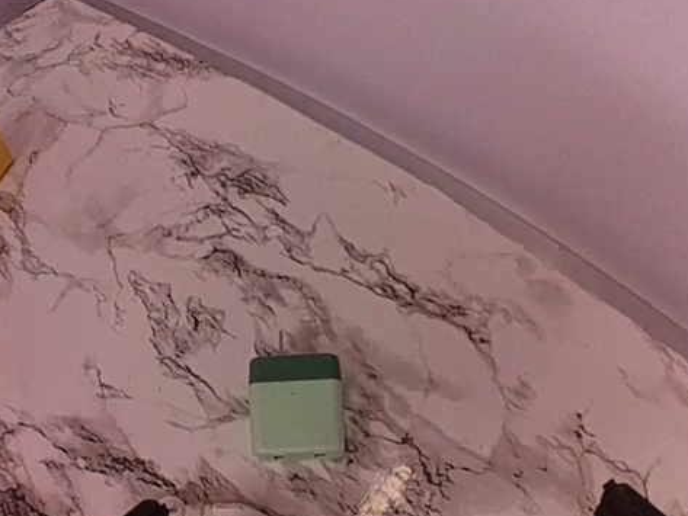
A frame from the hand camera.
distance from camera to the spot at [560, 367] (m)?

Around 0.246 m.

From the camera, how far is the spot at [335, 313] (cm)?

About 26.1 cm.

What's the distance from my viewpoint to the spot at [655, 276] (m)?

Somewhere near 0.269 m.

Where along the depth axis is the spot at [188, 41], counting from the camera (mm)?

393 mm, roughly.

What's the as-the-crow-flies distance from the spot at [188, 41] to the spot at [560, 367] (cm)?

About 37.9 cm.

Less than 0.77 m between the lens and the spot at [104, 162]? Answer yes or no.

yes

